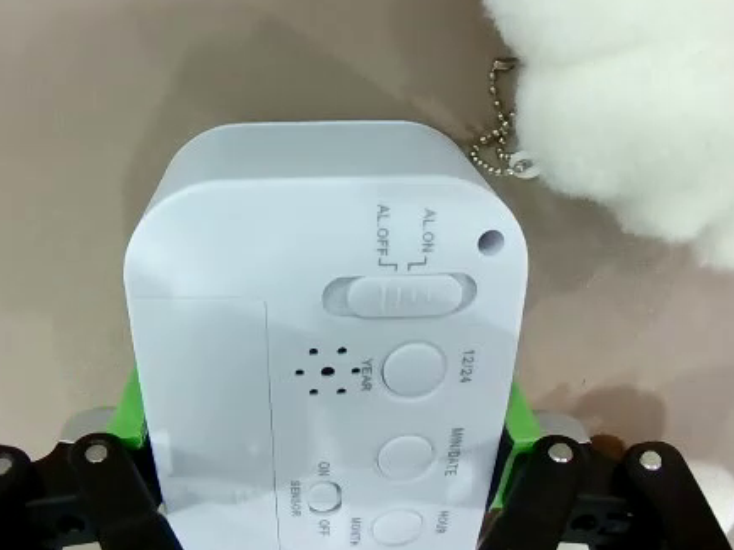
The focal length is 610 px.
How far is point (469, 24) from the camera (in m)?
0.133
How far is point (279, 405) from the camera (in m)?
0.101
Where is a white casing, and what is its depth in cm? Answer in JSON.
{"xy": [313, 247], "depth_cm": 9.3}
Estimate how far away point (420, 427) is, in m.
0.103
